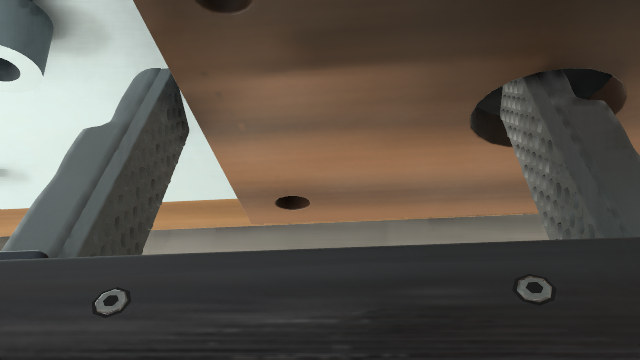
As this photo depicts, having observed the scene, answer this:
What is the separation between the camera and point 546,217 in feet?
0.407

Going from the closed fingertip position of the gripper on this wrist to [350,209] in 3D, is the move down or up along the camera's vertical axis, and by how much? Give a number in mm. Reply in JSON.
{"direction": "down", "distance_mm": 33}

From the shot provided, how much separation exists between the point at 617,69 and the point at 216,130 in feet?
0.307

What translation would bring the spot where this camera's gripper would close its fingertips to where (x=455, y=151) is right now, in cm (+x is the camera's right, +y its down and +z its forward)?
(3.2, 1.6, 0.3)

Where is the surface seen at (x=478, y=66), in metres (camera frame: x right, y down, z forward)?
(0.034, -0.024, 0.130)

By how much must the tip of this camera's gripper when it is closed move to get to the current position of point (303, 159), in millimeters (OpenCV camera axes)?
(-10, 18, 6)

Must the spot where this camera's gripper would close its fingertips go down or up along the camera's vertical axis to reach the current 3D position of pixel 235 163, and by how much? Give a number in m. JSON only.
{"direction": "down", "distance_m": 0.019}

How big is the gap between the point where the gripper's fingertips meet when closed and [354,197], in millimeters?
42

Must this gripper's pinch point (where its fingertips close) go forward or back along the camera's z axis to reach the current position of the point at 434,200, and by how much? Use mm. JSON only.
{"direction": "forward", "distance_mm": 33}

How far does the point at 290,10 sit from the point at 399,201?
0.095m

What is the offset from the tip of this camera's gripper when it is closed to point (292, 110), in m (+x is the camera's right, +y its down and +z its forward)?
(-0.012, 0.007, -0.017)

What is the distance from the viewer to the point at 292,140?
159 mm

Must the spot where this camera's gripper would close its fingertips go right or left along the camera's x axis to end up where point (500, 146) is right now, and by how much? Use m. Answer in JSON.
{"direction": "right", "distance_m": 0.043}

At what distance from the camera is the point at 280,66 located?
130 millimetres

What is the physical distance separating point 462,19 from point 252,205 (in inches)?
4.02

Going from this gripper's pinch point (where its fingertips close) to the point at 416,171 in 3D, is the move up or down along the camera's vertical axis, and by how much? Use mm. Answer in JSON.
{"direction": "down", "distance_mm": 21}

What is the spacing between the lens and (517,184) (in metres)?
0.185

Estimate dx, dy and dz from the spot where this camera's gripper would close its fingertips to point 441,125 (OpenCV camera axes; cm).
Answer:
(2.5, 1.0, -1.0)

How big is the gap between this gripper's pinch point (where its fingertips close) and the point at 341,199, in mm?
43

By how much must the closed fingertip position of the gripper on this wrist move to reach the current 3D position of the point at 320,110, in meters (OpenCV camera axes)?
(-0.005, 0.007, -0.016)
